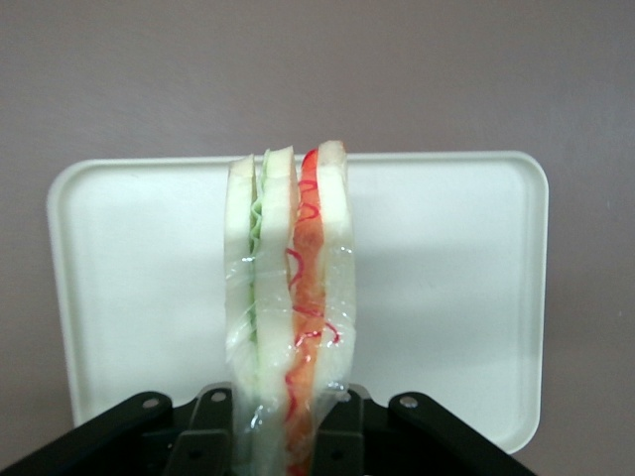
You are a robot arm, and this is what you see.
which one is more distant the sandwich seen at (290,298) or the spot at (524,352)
the spot at (524,352)
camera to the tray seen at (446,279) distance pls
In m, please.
0.319 metres
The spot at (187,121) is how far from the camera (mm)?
277 millimetres
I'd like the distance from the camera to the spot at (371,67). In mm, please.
293 millimetres
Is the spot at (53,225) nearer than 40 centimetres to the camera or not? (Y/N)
Y
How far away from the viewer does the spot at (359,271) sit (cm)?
30.7 centimetres
